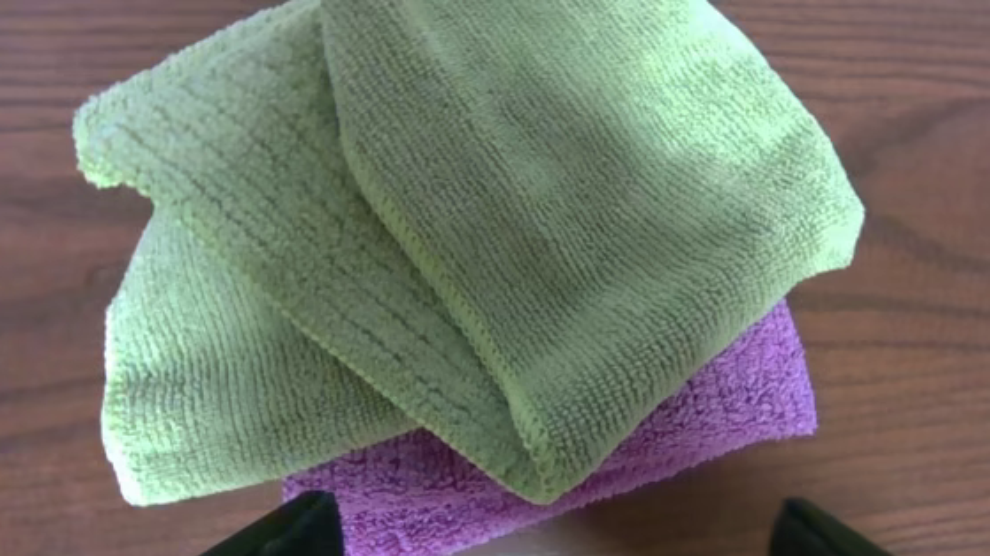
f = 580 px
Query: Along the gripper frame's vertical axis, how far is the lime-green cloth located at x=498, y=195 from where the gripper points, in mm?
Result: The up/down offset of the lime-green cloth located at x=498, y=195 from the tool axis, in the end effector's frame, is 39 mm up.
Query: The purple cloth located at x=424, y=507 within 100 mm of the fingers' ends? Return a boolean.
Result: true
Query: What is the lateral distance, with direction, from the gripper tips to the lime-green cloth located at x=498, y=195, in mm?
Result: Roughly 12 mm to the left for the lime-green cloth located at x=498, y=195.
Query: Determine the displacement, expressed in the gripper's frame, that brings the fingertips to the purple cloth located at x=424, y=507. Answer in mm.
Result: The fingertips will meet the purple cloth located at x=424, y=507 after a gripper-frame move of 33 mm to the left, 40 mm down and 44 mm forward.
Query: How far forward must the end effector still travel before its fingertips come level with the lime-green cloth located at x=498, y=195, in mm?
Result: About 62 mm.
